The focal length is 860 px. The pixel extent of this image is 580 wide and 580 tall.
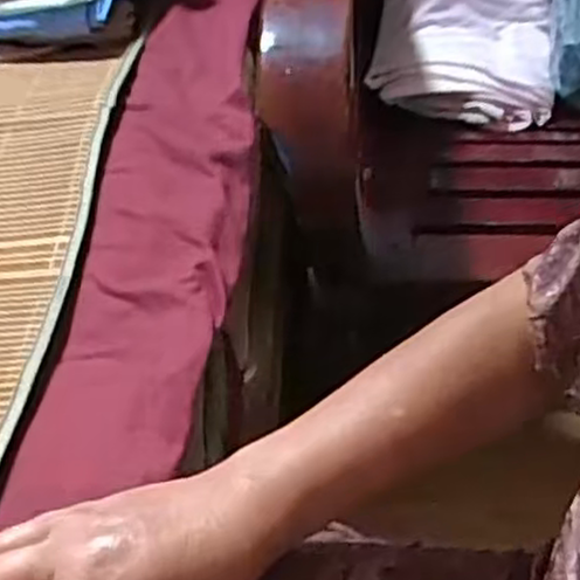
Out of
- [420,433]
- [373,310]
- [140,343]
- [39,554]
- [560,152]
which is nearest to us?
[39,554]

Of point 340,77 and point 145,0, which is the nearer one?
point 340,77

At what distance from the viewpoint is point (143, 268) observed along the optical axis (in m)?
0.649

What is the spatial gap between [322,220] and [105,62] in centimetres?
25.8

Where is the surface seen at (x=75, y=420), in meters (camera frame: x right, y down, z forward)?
(-0.133, 0.081, 0.551)

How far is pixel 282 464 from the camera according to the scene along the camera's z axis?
43.7 centimetres

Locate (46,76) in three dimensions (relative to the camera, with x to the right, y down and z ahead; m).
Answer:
(-0.221, -0.194, 0.802)

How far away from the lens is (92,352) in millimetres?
595

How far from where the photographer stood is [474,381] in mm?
459

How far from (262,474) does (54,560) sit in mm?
104

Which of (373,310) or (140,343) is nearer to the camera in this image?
(140,343)

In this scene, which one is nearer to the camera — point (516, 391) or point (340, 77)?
point (516, 391)

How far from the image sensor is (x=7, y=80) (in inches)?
32.23

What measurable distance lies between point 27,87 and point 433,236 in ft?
1.291

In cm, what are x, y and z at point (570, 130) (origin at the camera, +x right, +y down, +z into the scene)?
(30.3, -17.3, 91.6)

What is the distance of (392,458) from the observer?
0.444m

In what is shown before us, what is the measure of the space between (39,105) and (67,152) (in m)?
0.081

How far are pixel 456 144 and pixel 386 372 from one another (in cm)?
49.9

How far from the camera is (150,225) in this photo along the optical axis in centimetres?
67.4

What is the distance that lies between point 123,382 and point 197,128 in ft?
0.903

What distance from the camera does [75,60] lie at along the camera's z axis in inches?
31.97

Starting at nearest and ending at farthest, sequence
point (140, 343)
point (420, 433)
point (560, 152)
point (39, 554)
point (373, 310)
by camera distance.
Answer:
point (39, 554) < point (420, 433) < point (140, 343) < point (373, 310) < point (560, 152)

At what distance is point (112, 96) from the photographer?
747 mm
